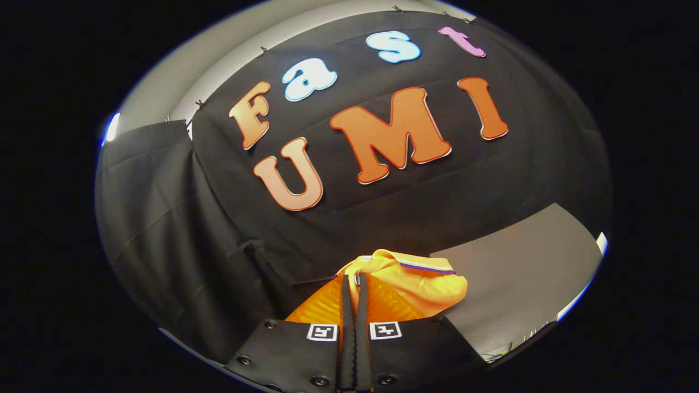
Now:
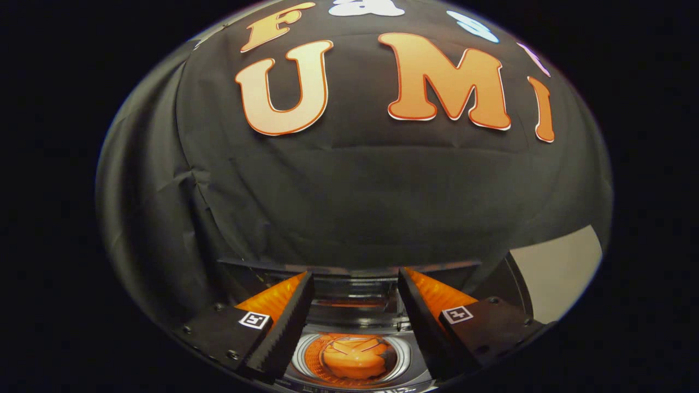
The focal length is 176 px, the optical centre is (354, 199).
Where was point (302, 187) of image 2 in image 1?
[329, 237]
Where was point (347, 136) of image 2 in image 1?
[342, 201]
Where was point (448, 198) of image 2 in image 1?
[426, 219]
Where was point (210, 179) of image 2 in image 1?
[264, 244]
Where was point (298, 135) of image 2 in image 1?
[314, 208]
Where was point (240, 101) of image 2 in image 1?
[266, 190]
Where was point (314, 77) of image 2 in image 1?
[307, 169]
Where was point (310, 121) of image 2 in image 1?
[317, 198]
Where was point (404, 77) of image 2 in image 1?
[358, 153]
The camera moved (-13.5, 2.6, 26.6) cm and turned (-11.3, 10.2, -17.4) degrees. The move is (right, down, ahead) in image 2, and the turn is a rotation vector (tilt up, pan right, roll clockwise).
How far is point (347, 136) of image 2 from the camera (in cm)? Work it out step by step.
Match in image 1: (342, 201)
Lens distortion: too large to triangulate
Depth by eye ≈ 43.2 cm
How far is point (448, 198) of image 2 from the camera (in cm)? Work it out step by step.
Match in image 1: (426, 219)
Lens distortion: too large to triangulate
Depth by eye ≈ 49.5 cm
